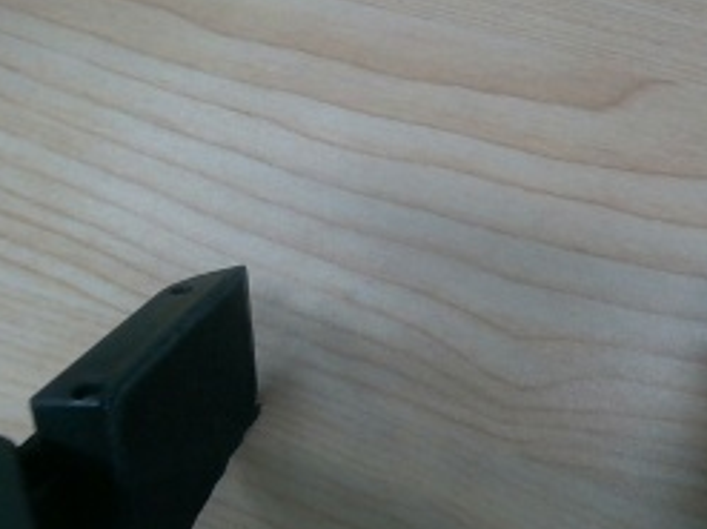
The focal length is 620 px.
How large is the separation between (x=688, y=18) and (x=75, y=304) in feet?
0.463

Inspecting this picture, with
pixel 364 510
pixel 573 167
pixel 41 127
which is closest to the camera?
pixel 364 510

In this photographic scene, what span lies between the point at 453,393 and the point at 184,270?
0.177 ft

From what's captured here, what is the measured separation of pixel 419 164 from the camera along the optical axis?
0.404 feet

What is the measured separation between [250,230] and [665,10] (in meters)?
0.106

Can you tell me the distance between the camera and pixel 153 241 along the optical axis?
123 mm

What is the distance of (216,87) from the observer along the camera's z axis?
0.140 metres

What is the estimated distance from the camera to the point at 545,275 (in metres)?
0.108

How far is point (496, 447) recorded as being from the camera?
0.312ft

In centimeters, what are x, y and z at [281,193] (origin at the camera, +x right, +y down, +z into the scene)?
(-1.3, -1.4, 12.4)

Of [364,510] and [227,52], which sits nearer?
[364,510]

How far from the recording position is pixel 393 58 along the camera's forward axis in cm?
13.8

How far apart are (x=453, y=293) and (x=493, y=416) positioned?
2.3 centimetres

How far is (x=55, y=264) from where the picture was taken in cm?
12.3

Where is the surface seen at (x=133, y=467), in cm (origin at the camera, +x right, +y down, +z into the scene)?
(-2.1, 2.0, 6.4)

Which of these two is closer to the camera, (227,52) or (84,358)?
(84,358)

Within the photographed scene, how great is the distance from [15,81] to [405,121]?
0.284 ft

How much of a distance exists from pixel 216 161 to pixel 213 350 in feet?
0.196

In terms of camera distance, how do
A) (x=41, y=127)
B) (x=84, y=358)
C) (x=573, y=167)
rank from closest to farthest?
(x=84, y=358) → (x=573, y=167) → (x=41, y=127)

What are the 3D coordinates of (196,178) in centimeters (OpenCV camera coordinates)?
(-3.0, -1.7, 12.9)

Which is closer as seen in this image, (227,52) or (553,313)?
(553,313)

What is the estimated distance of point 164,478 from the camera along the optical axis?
2.74 inches

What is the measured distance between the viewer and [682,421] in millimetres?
92
